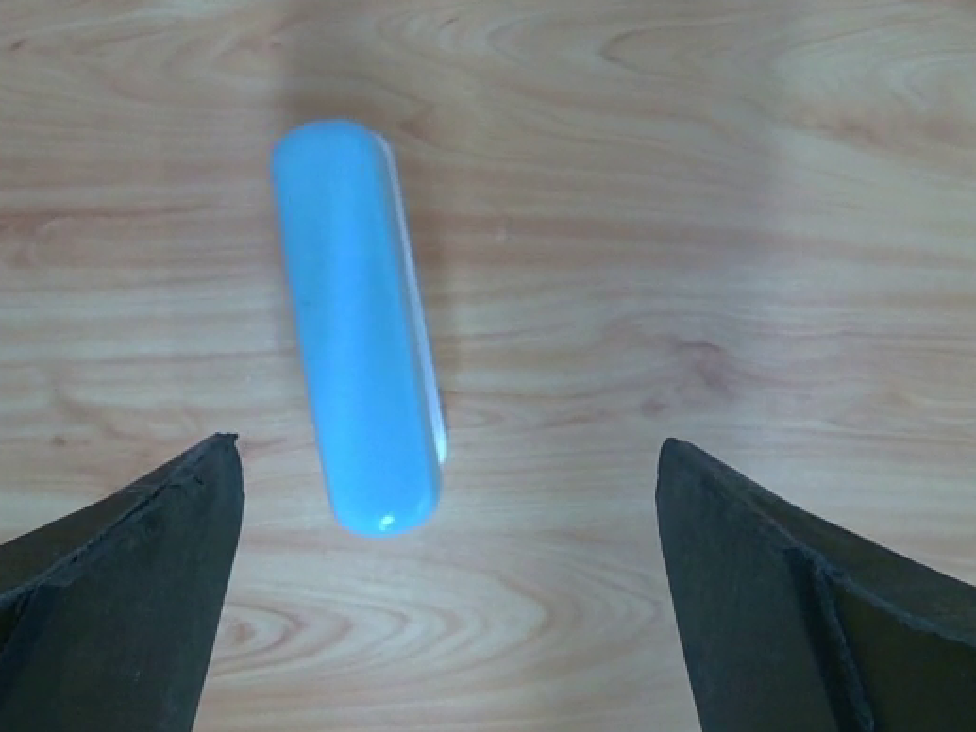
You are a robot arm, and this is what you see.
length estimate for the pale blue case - 102 millimeters.
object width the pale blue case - 31 millimeters.
